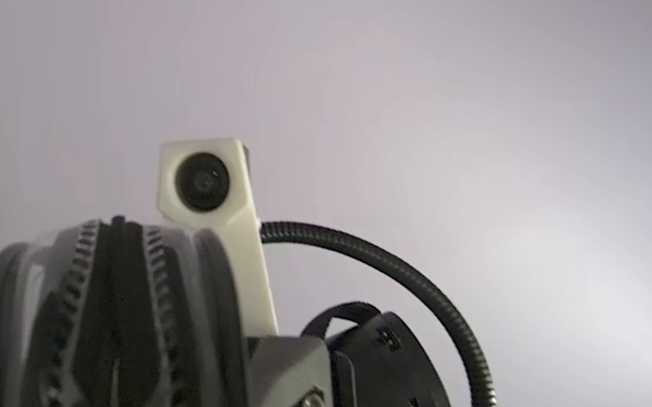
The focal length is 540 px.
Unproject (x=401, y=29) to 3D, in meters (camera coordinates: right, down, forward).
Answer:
(0.085, -0.211, 0.761)

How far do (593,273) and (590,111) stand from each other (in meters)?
0.187

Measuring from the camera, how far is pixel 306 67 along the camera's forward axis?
2.408 ft

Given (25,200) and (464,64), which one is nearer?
(25,200)

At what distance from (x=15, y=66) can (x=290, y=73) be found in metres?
0.368

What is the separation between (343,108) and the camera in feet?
2.449

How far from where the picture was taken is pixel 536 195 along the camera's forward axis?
0.805 meters

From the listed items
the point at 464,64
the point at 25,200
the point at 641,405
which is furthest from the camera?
the point at 641,405

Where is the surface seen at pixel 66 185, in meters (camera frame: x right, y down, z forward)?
(-0.336, -0.020, 0.659)

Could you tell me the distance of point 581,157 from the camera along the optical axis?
2.674ft

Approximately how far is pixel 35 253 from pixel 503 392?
0.795 meters

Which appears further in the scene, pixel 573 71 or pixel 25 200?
pixel 573 71

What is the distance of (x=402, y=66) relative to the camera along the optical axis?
0.763 m

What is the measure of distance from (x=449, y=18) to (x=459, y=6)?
0.019 metres

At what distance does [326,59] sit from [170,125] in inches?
8.59

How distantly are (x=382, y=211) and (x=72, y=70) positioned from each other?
0.439 meters

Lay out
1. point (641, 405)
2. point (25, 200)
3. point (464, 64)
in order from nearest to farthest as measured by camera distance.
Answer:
point (25, 200) → point (464, 64) → point (641, 405)

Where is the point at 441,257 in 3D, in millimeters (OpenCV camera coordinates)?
(128, 60, 780)

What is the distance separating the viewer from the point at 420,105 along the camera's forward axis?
30.28 inches

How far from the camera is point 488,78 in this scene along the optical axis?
0.788 metres

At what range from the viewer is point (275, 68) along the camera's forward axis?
724mm

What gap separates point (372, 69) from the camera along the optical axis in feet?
2.473
